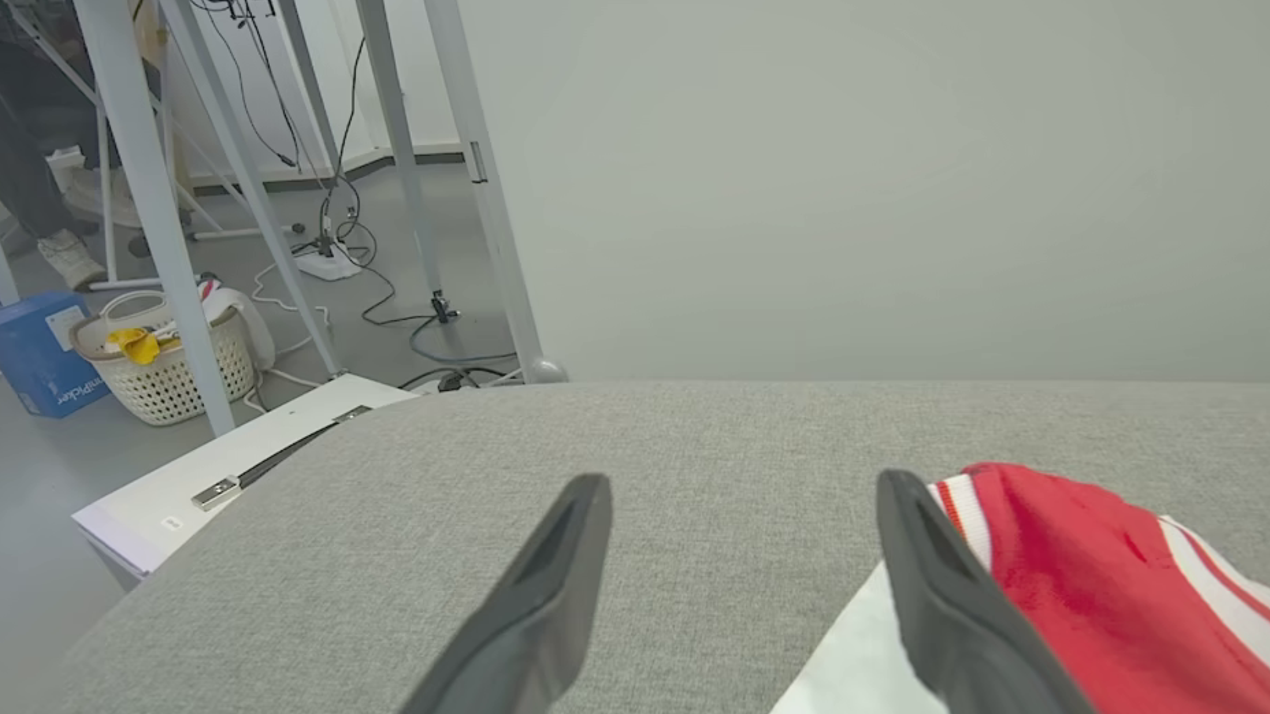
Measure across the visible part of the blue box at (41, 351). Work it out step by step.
Actual size ≈ 19.4 cm
Edge pixels: (23, 298), (64, 416)
Size in the image = √((64 − 23)² + (416 − 298)²) = 125 px
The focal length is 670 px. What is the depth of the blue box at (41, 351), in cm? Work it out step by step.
Depth = focal length × actual size / size in the image = 670 × 19.4 / 125 = 104.0 cm
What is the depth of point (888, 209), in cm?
52.7
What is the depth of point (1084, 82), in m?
0.46
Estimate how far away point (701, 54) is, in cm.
48.6
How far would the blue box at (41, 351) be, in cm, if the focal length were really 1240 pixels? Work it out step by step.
Depth = focal length × actual size / size in the image = 1240 × 19.4 / 125 = 192.4 cm
